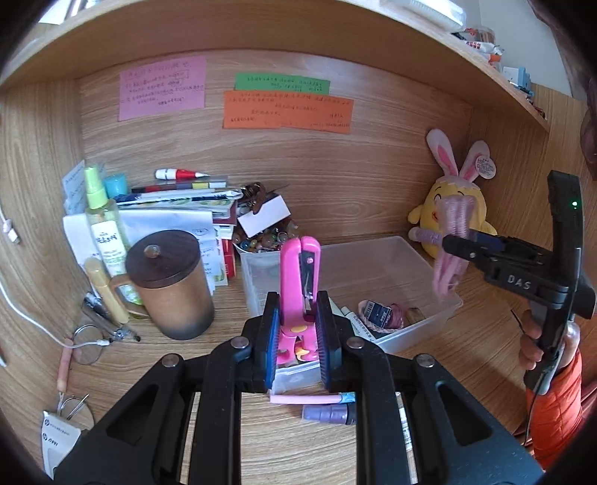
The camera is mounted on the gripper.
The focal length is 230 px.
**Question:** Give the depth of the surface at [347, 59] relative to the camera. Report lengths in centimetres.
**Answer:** 27.7

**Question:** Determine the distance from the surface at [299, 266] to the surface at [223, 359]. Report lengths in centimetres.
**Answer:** 5.6

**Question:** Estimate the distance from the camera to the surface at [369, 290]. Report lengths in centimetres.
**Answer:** 35.3

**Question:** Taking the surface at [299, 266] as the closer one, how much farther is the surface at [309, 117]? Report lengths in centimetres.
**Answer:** 22.1

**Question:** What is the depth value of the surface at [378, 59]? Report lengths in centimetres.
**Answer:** 26.0

